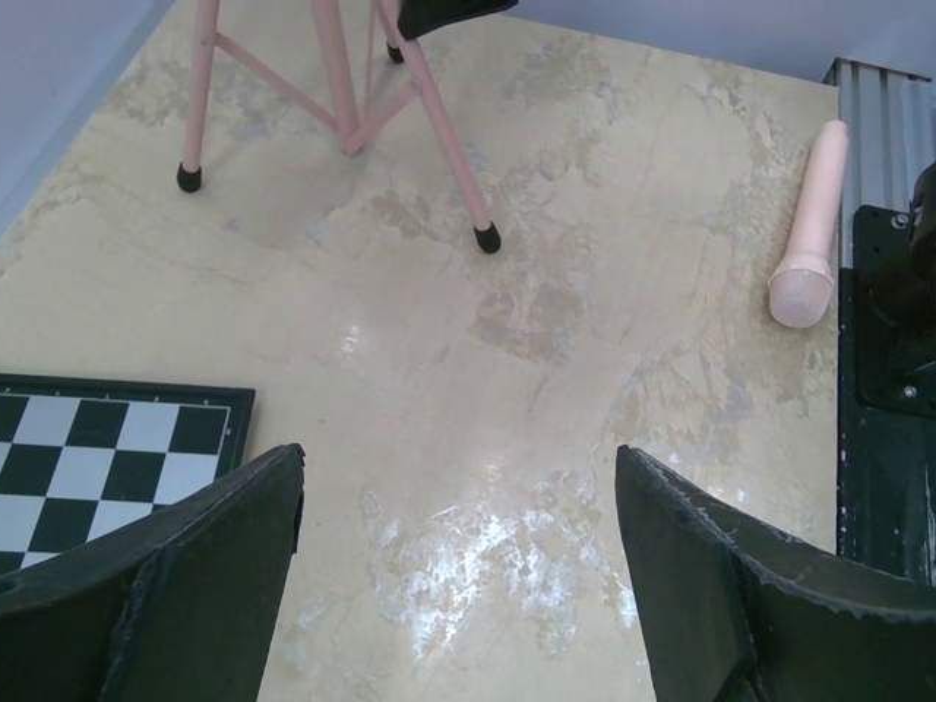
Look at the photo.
distance camera to the black-and-white chessboard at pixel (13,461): 17 inches.
the black-and-white chessboard left-right relation to gripper: Left.
